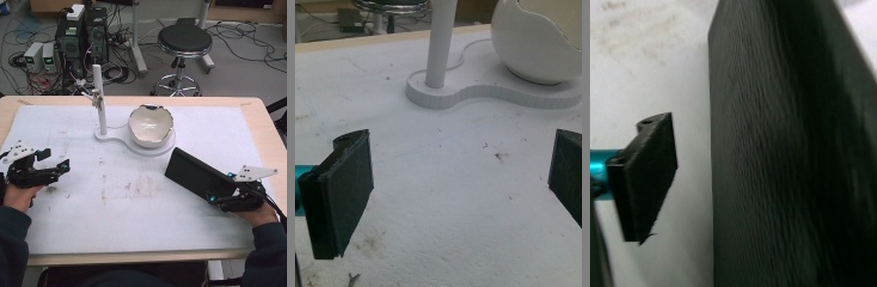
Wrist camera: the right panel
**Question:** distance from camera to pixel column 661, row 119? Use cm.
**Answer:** About 10.7cm.

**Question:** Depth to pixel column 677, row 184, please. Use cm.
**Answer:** 13.7cm, roughly.

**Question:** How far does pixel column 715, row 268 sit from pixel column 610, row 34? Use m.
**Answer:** Approximately 0.199m.

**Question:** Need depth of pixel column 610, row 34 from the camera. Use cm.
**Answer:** Pixel column 610, row 34 sits about 21.6cm away.

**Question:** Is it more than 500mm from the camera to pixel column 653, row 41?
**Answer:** no

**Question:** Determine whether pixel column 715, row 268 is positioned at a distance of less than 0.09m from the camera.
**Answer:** no

